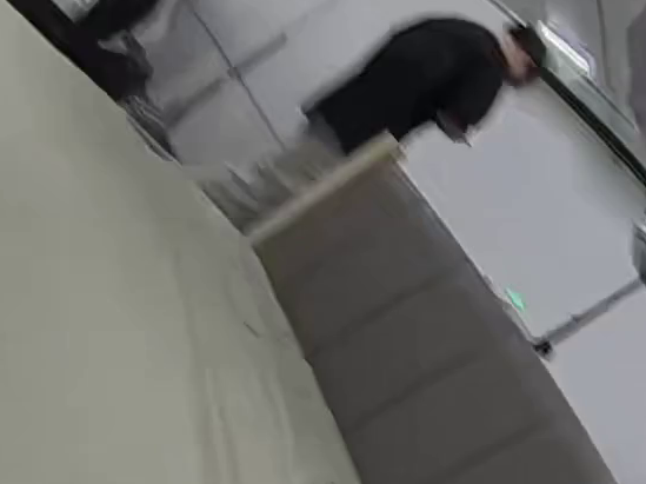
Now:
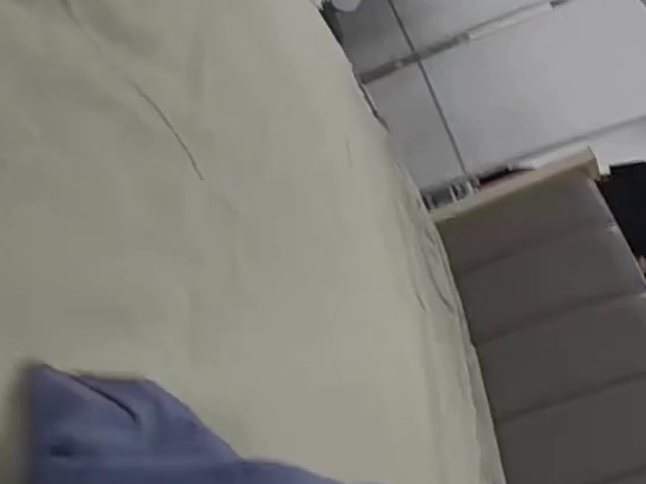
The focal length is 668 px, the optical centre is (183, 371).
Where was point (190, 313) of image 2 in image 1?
out of view
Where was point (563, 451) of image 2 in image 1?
[416, 443]
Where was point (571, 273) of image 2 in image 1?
[392, 264]
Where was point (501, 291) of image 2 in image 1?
[327, 298]
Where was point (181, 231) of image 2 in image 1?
out of view
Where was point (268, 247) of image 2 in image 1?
out of view
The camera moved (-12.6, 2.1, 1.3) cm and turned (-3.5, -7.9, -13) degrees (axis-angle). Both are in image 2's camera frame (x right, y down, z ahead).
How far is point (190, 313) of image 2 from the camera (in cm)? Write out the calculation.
In image 1: out of view, so can't triangulate
Estimated depth ≈ 20.6 cm
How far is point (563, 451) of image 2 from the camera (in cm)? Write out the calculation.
In image 1: (416, 443)
Lens distortion: too large to triangulate
Estimated depth ≈ 93.5 cm
